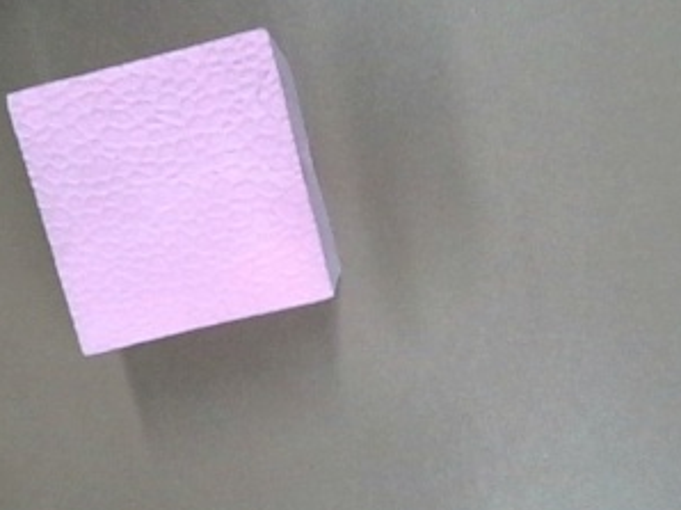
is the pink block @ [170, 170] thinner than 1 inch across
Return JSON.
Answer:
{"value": false}
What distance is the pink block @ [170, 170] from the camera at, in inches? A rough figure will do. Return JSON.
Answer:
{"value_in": 8}
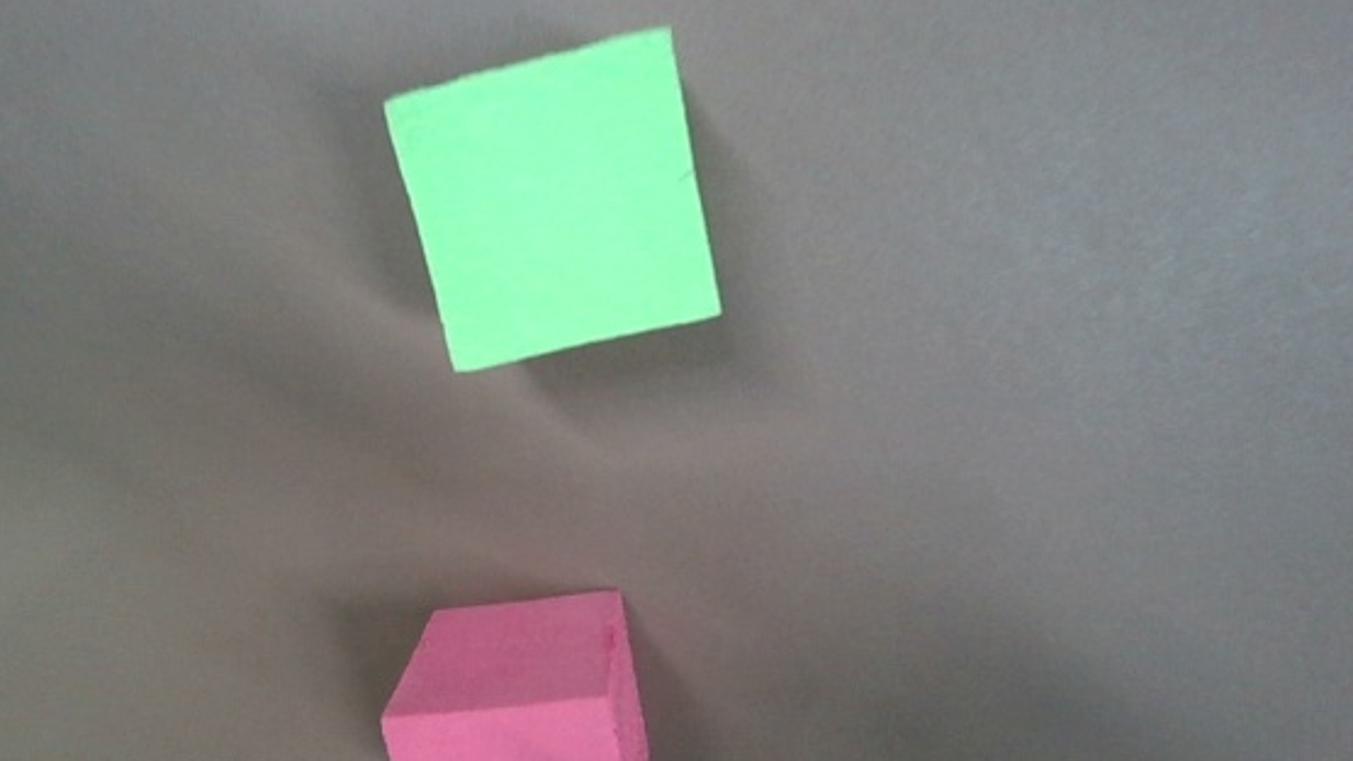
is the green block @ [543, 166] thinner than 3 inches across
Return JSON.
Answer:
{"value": true}
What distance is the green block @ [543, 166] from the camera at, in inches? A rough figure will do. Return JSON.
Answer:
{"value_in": 8}
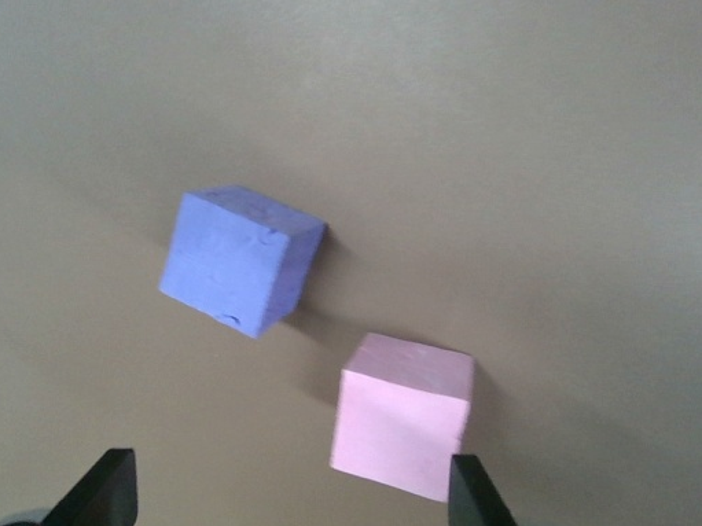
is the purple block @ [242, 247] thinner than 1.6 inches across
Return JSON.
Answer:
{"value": false}
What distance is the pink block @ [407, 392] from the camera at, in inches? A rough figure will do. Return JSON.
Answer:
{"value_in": 10}
